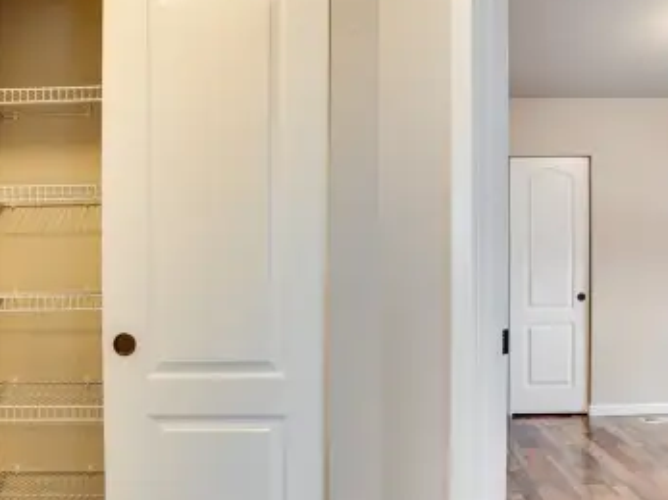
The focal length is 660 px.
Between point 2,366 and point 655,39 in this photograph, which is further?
point 655,39

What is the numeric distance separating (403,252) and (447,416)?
45 cm

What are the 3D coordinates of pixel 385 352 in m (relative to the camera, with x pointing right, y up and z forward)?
(0.15, -0.29, 1.81)

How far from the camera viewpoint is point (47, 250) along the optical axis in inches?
104

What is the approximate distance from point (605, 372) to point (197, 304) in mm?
4228

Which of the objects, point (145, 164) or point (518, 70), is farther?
point (518, 70)

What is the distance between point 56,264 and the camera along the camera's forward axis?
2.63 metres

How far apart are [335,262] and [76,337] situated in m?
1.25

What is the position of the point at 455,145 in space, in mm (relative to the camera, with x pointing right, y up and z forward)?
(301, 257, 1608)

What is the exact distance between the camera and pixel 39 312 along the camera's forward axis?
2.53 m

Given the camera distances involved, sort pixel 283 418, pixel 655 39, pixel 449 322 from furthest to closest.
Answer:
pixel 655 39, pixel 283 418, pixel 449 322

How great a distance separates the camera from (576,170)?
530 centimetres

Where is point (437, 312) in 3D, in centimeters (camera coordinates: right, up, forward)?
(27, -16, 167)

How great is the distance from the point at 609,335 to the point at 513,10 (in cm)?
283

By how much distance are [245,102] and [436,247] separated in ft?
2.40

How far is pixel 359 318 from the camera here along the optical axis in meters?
1.86

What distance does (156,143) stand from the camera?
2.00 meters

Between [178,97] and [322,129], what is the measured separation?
44cm

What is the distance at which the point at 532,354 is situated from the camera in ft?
17.2

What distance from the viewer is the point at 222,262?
77.2 inches

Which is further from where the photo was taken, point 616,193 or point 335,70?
point 616,193

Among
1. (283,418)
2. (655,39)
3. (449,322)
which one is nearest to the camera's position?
(449,322)

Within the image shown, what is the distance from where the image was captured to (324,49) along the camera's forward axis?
1.94m
